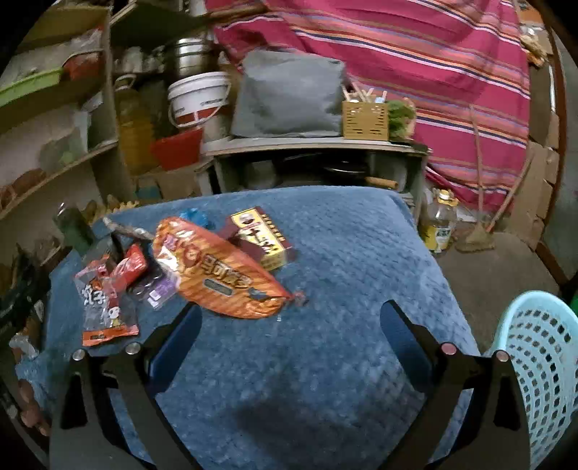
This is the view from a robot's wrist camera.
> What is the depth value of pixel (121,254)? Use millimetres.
That's 274 mm.
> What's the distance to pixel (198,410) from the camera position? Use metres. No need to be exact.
Pixel (198,410) sits about 0.12 m away.
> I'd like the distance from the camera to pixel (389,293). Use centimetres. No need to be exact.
About 20 cm from the camera.
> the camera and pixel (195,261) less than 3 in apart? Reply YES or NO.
NO
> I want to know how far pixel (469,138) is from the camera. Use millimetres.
Close to 824 mm.
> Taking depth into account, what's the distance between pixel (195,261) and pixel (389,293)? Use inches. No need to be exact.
About 7 in, straight-line.
